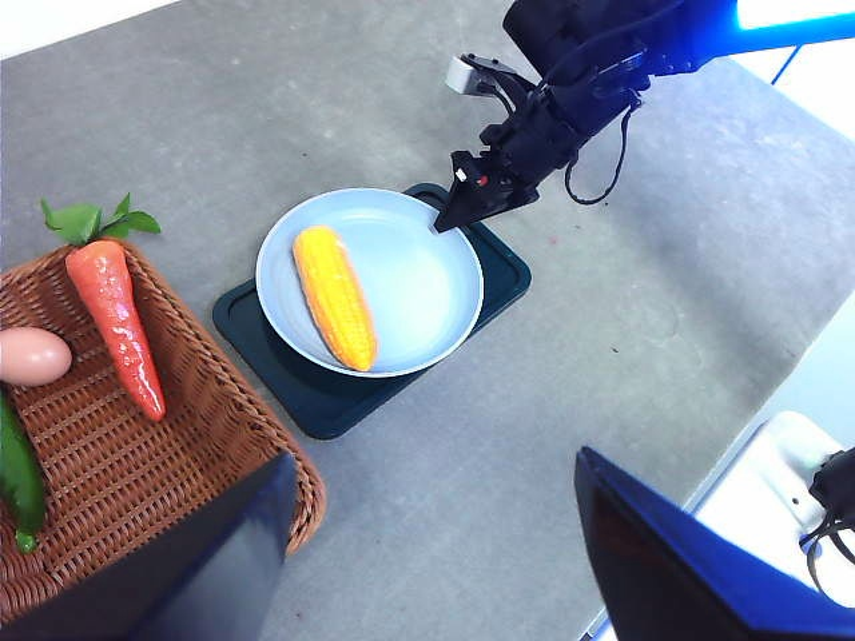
Gripper direction (vertical, image) to get away from the green vegetable at pixel [16, 482]: up.
In image coordinates, the carrot at pixel [118, 322] lies on the following side of the gripper: left.
From the camera's view, the hand is located, with respect to the corn at pixel [335, 298], on the right.
the on-screen vertical direction for getting the carrot at pixel [118, 322] to the green vegetable at pixel [16, 482] is down
